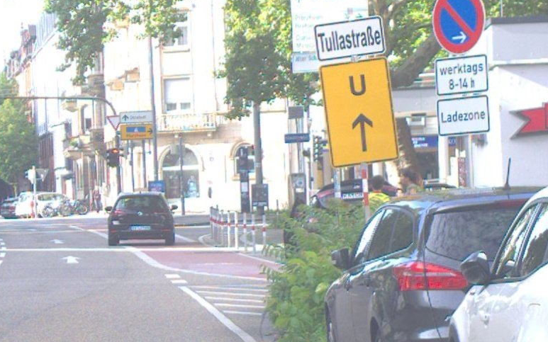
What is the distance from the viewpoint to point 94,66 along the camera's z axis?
6936 centimetres

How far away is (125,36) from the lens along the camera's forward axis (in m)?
68.1

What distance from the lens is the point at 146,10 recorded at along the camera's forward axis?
6559 cm

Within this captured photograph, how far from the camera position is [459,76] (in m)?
21.0

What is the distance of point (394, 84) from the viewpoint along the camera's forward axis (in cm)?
2100

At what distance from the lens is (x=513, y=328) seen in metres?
11.2

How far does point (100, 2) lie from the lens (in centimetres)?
6867

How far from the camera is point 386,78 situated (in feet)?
68.8

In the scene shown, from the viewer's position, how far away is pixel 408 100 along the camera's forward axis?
2100 centimetres
